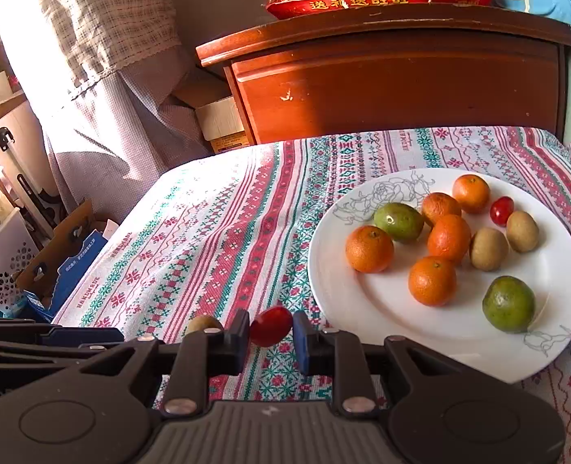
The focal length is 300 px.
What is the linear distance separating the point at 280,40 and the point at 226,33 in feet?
1.648

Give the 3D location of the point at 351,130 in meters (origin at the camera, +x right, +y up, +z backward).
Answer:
(0.084, 0.127, -0.360)

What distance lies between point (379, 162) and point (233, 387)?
25.5 centimetres

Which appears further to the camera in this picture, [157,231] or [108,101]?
[108,101]

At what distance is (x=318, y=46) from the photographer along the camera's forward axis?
300 millimetres

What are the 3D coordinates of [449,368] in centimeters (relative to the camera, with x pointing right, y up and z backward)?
(4.5, -3.6, -6.7)

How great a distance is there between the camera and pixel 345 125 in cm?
35.7

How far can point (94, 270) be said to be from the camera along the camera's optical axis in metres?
0.276

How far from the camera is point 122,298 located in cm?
23.9

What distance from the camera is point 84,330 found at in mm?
155

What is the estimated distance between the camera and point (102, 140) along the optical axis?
0.488m

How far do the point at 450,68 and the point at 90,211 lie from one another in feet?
2.167

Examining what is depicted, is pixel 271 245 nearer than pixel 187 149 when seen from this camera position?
Yes

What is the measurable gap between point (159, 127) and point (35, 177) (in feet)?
1.295

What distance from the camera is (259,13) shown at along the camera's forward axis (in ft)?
2.024

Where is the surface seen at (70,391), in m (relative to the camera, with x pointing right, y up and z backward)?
(-0.049, -0.036, -0.049)

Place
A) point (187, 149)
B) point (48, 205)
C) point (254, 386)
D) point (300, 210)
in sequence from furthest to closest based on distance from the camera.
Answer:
point (48, 205) > point (187, 149) > point (300, 210) > point (254, 386)

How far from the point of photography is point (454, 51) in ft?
0.844

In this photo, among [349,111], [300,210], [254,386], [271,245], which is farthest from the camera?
[349,111]

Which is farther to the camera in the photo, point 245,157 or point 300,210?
point 245,157

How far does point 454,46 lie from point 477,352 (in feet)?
1.023

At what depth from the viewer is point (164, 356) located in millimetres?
82

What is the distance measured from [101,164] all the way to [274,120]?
373mm
